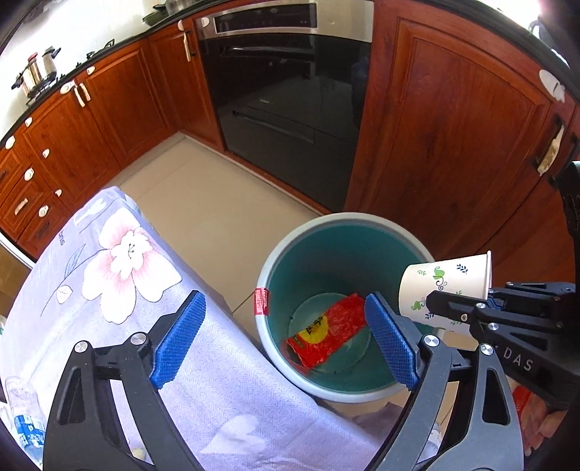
I'd like to know the distance between pixel (x=220, y=198) and pixel (x=144, y=164).
A) 651 mm B) 1347 mm C) 2790 mm
Answer:
A) 651 mm
How far back from the lens is pixel (x=145, y=205)?
A) 491 mm B) 1772 mm C) 932 mm
Answer:
C) 932 mm
How far into the scene is pixel (x=469, y=296), counting from the camera?
A) 111 mm B) 221 mm C) 56 mm
Answer:
A) 111 mm
Any idea how far pixel (x=268, y=220) is from pixel (x=405, y=332)?
A) 1484 mm B) 5426 mm C) 2838 mm D) 776 mm
Answer:
D) 776 mm
